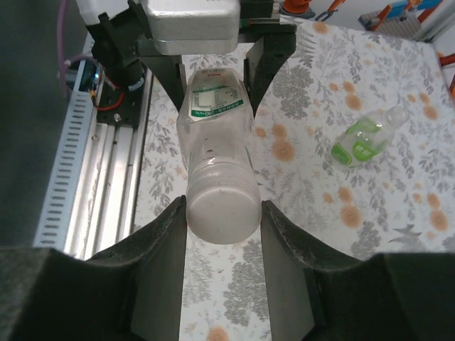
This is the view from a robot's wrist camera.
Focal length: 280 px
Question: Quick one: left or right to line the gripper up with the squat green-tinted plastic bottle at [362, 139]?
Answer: right

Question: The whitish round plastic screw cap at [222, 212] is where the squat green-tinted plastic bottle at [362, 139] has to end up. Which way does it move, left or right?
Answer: left

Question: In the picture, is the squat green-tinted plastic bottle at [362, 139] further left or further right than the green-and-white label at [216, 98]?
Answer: right

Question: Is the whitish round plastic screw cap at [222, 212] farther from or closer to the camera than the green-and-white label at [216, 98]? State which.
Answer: closer

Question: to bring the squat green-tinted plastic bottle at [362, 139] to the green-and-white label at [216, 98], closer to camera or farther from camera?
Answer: closer

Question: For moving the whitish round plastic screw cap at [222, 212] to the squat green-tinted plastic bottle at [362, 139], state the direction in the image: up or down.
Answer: up

